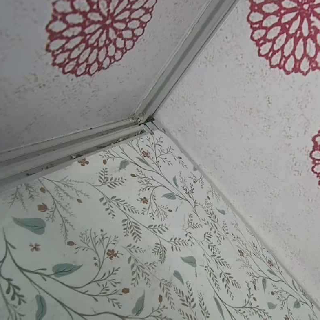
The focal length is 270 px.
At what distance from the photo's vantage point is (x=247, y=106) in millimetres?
570

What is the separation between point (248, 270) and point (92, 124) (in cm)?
39.5

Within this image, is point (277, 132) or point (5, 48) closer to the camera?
point (5, 48)

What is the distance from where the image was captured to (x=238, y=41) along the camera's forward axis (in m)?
0.547

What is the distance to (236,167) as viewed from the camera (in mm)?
615

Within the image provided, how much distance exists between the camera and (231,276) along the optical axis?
45.8cm

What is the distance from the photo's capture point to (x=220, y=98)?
0.594m

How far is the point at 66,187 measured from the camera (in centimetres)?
39.2

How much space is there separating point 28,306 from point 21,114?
23.0 cm

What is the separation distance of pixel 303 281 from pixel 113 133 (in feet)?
1.759

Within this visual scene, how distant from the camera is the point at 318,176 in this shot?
0.529 metres

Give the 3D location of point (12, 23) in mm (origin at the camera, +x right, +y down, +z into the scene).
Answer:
(-133, -118, 300)

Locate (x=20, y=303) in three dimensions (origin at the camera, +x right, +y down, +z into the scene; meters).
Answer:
(-0.129, 0.129, 0.280)

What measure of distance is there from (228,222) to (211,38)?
1.158 ft

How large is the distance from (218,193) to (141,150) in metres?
0.209

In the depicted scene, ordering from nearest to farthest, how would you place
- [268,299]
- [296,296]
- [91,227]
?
[91,227] → [268,299] → [296,296]

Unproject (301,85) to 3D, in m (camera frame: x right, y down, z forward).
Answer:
(0.274, -0.136, 0.506)

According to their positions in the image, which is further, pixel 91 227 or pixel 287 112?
pixel 287 112

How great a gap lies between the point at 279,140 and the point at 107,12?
0.382 m

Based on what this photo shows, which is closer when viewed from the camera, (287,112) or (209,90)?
(287,112)

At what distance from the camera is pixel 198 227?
0.488 m

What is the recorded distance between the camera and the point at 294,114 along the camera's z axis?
20.71 inches

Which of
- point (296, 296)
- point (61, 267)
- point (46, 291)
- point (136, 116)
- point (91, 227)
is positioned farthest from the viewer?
point (136, 116)
